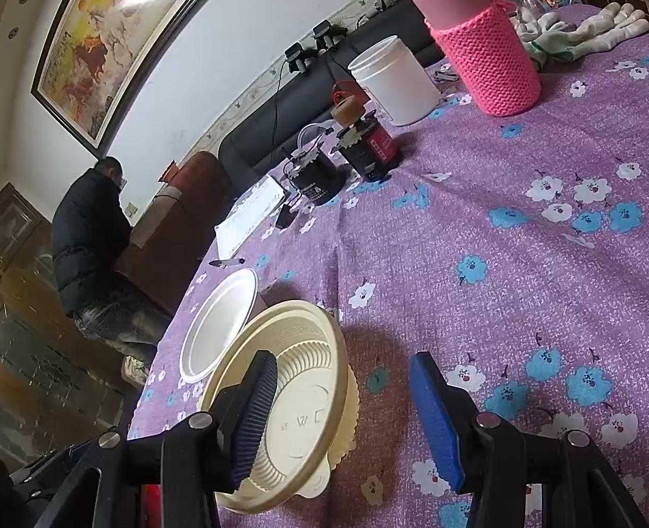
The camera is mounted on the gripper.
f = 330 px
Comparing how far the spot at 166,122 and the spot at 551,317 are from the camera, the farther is the spot at 166,122.
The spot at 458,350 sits 7 inches from the camera.
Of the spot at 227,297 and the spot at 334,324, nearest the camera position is the spot at 334,324.
